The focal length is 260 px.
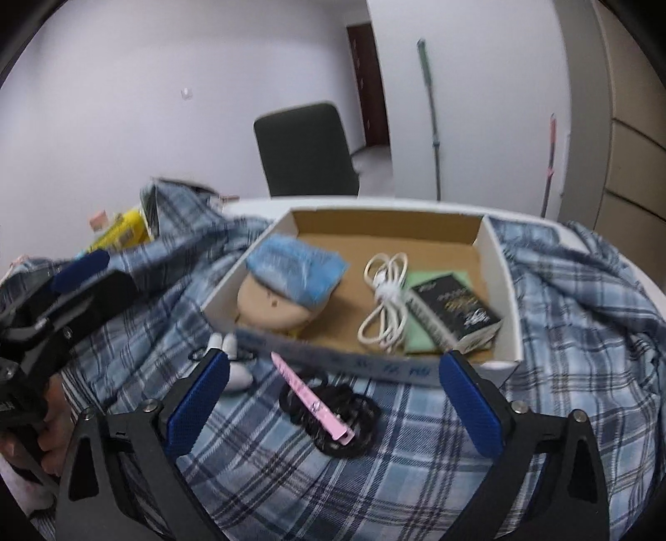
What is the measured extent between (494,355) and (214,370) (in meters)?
0.180

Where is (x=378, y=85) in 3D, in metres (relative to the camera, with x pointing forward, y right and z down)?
(2.957, 0.693, -2.853)

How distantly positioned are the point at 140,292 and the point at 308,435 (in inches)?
11.59

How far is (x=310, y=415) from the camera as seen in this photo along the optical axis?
0.452 feet

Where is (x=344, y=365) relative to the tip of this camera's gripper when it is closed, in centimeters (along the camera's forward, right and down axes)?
(3.7, 0.8, 2.3)

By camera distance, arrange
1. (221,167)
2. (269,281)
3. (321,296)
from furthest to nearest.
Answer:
(221,167) > (269,281) > (321,296)

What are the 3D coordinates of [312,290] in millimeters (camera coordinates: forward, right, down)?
(176, -13, 9)

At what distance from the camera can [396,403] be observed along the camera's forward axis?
156mm

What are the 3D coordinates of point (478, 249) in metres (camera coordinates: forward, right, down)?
(0.248, 0.163, -0.032)

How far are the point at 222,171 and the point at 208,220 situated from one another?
5.700ft

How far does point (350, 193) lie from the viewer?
1.173 meters

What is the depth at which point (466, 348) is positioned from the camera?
15.2 centimetres

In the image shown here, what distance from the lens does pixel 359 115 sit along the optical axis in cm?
342.7

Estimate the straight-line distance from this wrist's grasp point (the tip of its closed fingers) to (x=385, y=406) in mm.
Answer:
67

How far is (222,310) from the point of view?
217mm

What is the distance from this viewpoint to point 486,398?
0.068 m

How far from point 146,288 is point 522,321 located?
0.430 meters

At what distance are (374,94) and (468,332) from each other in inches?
161.38

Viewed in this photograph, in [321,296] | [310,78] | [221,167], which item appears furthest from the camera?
[310,78]

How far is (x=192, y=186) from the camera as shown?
49.3 cm

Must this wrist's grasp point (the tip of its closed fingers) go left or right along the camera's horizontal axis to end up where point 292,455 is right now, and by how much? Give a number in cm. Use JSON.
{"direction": "left", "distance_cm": 2.6}

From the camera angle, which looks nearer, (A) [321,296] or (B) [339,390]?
(B) [339,390]

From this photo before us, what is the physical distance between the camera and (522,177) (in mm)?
930

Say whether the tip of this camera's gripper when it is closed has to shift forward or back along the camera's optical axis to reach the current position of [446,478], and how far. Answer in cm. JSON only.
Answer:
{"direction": "back", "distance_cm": 2.3}

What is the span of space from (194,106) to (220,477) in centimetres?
201.1

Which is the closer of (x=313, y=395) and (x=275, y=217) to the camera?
(x=313, y=395)
